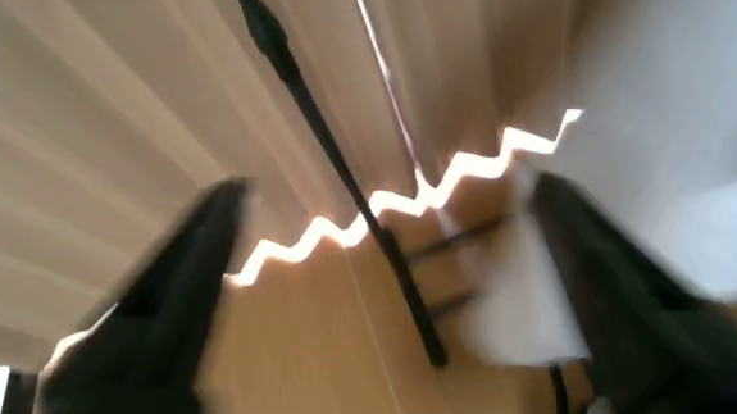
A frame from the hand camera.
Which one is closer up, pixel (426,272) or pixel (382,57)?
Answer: Pixel (382,57).
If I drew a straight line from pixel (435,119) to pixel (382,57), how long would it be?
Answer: About 0.236 m.
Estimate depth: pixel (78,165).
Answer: About 0.760 m.
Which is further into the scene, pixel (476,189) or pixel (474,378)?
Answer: Pixel (476,189).
